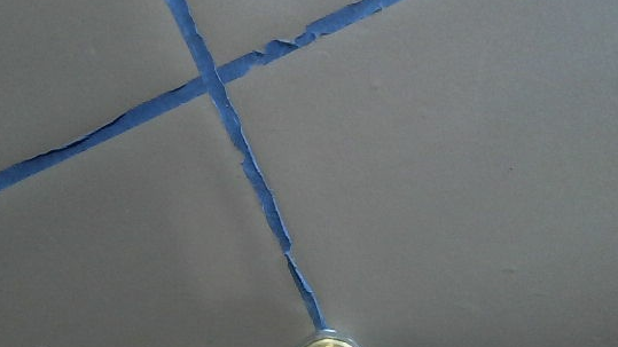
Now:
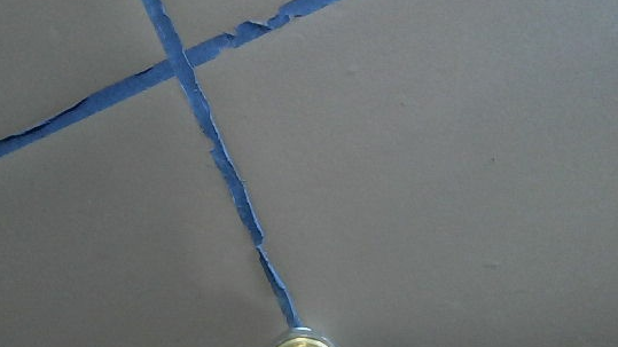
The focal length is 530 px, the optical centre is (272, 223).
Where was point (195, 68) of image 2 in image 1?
[226, 84]
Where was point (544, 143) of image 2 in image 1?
[560, 153]
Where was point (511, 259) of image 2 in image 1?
[529, 264]
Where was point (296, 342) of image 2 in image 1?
[323, 343]
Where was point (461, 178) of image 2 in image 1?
[480, 186]
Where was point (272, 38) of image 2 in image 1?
[299, 55]
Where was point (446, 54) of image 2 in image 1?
[465, 69]
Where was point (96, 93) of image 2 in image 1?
[133, 109]
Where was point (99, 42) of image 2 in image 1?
[135, 61]
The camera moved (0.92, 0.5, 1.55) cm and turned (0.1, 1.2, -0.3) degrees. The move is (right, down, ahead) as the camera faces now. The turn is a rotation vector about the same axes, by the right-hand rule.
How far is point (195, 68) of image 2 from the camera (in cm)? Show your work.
In image 1: (226, 84)
Lens distortion: small
With the camera's turn undone = (226, 84) rotated by (-0.1, -1.2, 0.3) degrees = (216, 84)
Parallax in x = 216 - 195 = 21 px
Pixels from centre = 216 - 272 = -56 px
Depth = (focal length * move right - pixels from centre * move ahead) / parallax = (530 * 0.92 - (-56) * 1.55) / 21 = (487.6 - (-86.8)) / 21 = 574.4 / 21 = 27.4 cm
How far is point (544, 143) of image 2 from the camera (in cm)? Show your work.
In image 1: (560, 153)
Lens distortion: small
With the camera's turn undone = (560, 153) rotated by (-0.1, -1.2, 0.3) degrees = (546, 156)
Parallax in y = 156 - 143 = 13 px
Pixels from centre = 156 - 223 = -67 px
Depth = (focal length * move down - pixels from centre * move ahead) / parallax = (530 * 0.5 - (-67) * 1.55) / 13 = (265 - (-103.85)) / 13 = 368.85 / 13 = 28.4 cm
